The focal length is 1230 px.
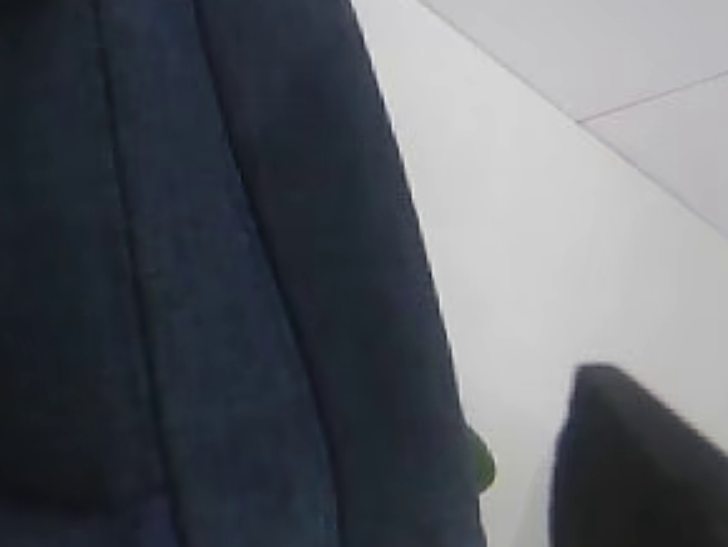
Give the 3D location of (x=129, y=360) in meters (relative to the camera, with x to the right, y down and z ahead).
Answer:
(-0.039, 0.015, 0.208)

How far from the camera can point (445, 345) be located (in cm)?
27.7

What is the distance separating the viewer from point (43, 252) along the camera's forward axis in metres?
0.218

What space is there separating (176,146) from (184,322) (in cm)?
3.3

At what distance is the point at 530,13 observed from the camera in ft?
2.097

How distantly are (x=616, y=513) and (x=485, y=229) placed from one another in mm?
528

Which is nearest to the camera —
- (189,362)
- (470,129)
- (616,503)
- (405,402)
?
(616,503)

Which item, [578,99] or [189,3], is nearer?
[189,3]

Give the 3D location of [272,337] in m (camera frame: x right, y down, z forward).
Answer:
(-0.017, 0.012, 0.233)

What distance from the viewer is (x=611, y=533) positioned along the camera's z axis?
108 millimetres

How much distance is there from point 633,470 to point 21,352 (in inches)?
5.64

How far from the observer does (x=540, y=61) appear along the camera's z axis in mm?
674

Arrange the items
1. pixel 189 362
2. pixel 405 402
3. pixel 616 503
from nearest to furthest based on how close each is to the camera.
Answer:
pixel 616 503
pixel 189 362
pixel 405 402

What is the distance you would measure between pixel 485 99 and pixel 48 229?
46.5 cm

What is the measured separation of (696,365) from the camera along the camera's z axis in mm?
759

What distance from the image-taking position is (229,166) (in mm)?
237

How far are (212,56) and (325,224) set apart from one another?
0.042m

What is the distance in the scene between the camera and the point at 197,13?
0.247 meters

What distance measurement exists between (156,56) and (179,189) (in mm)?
26

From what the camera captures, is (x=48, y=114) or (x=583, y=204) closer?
(x=48, y=114)

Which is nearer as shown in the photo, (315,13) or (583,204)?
(315,13)

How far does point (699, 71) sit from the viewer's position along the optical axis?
26.38 inches

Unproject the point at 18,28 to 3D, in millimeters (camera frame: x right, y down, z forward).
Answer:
(-64, -45, 221)
